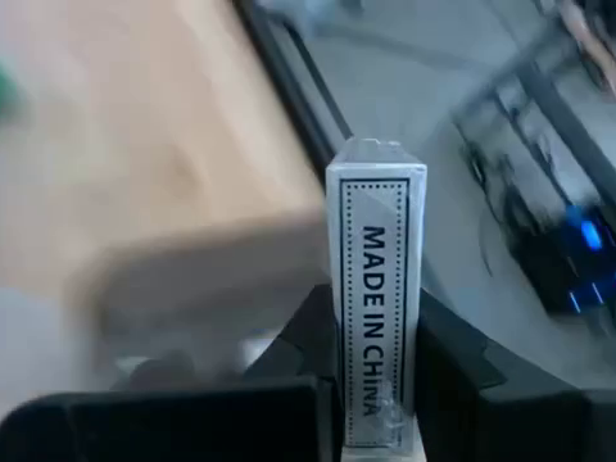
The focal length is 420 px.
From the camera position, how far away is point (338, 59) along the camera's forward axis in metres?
2.19

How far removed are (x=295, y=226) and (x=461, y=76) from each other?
3124 mm

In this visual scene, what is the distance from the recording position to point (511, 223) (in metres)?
2.31

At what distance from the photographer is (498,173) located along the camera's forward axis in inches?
100.03

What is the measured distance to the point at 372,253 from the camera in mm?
75

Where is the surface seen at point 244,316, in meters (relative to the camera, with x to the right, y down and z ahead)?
(-0.041, 0.055, 0.272)

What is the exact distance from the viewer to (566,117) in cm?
208.6

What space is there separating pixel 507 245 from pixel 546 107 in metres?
0.78

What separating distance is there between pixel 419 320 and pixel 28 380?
202mm

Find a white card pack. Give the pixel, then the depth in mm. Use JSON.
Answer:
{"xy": [374, 231], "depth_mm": 74}

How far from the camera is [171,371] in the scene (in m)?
0.23

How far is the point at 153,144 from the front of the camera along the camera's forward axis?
30.2cm

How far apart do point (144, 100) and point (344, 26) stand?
238.9cm

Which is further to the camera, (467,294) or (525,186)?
(525,186)

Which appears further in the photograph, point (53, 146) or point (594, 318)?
point (594, 318)

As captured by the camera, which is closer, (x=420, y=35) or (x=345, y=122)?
(x=345, y=122)

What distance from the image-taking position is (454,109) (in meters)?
2.66

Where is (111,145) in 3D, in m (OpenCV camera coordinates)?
(-0.131, -0.057, 0.285)
